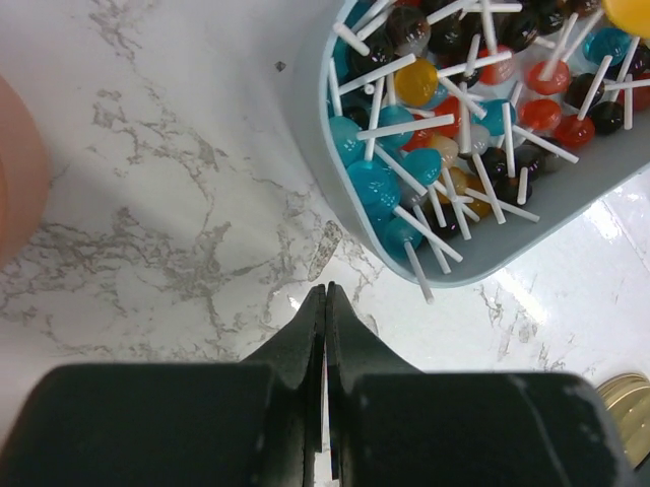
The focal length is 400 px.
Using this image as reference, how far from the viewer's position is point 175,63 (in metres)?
0.127

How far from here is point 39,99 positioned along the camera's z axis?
118 millimetres

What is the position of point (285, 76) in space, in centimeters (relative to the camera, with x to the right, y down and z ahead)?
(-1.6, -5.9, 13.9)

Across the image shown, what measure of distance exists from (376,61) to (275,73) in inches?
1.47

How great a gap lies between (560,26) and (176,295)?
181 millimetres

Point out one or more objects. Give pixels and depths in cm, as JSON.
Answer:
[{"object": "grey tray", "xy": [528, 239], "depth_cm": 14.3}, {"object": "candies", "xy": [447, 111], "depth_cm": 14.4}]

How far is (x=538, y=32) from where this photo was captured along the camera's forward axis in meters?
0.153

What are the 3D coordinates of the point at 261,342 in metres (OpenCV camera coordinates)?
(-0.029, 0.041, 0.168)

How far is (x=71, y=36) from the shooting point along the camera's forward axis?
0.116 metres

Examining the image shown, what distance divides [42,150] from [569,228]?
0.754 ft

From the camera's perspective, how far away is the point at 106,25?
4.65 inches

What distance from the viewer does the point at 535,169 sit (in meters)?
0.166

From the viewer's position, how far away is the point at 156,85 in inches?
5.01

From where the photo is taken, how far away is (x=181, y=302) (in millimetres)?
151

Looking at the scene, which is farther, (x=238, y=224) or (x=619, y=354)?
(x=619, y=354)

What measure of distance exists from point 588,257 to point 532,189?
0.085m

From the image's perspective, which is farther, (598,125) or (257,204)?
(598,125)
